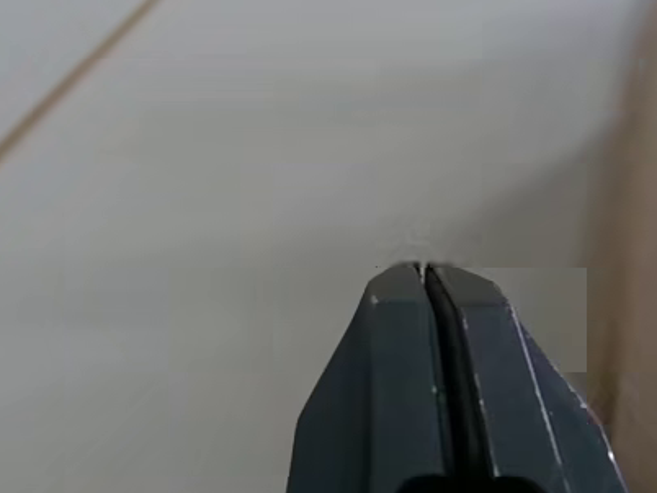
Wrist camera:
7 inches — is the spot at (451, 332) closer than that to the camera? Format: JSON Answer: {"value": true}
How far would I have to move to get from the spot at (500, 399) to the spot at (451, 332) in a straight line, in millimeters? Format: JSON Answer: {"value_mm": 11}
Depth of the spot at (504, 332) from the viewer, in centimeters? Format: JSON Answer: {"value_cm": 7.0}
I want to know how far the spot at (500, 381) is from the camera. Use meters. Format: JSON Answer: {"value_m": 0.064}
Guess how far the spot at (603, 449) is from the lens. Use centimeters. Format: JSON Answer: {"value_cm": 6.0}
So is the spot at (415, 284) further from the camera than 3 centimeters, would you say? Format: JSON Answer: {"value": true}
